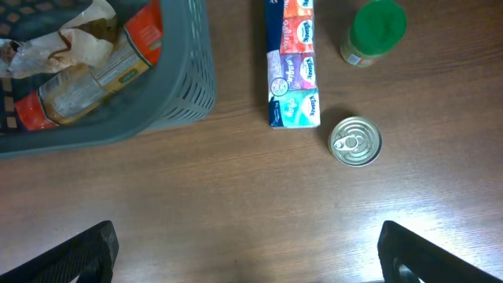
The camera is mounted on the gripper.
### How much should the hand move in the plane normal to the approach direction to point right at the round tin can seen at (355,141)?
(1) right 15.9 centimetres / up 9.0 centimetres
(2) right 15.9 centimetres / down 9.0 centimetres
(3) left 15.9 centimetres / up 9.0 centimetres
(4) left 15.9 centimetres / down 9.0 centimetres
(2)

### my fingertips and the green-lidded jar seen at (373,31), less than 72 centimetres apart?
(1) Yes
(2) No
(1)

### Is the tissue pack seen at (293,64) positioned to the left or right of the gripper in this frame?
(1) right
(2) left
(1)

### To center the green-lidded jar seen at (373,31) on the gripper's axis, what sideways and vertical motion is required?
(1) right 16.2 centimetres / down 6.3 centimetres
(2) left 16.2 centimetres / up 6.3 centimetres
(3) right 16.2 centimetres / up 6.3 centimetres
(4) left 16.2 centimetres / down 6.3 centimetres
(3)

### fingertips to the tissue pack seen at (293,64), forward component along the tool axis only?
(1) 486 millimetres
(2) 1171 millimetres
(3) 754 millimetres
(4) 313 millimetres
(4)

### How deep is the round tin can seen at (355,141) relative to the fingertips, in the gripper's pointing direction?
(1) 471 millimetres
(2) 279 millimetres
(2)

